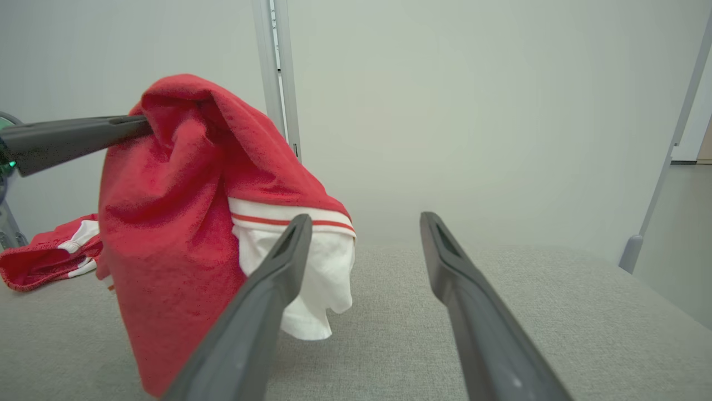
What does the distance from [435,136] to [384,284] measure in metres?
0.45

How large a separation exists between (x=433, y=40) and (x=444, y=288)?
684 millimetres

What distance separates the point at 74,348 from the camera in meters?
0.27

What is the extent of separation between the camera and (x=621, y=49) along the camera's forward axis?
0.60 metres

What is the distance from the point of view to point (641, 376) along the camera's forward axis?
234mm

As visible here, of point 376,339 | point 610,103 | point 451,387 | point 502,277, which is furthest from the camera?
point 610,103

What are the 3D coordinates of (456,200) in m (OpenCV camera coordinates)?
(0.273, 0.004, 0.737)

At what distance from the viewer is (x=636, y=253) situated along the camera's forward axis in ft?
2.44

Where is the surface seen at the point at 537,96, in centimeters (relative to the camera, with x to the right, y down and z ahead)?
(43.5, -24.4, 64.4)

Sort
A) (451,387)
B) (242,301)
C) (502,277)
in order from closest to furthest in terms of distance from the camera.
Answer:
(242,301), (451,387), (502,277)

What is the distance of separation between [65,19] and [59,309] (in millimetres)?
776

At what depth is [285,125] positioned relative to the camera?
0.71m

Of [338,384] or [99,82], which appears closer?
[338,384]

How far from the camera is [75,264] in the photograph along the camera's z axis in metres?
0.41

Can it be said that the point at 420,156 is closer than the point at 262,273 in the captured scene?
No

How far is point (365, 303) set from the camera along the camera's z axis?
33.1 cm

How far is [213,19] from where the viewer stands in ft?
2.09

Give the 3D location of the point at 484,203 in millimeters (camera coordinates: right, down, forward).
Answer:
(347, 11, 733)

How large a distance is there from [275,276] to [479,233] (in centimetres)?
77.8

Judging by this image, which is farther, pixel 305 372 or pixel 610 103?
pixel 610 103

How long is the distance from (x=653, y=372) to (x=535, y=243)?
56.8 cm

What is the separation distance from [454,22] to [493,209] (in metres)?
0.47

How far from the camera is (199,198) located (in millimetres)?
188
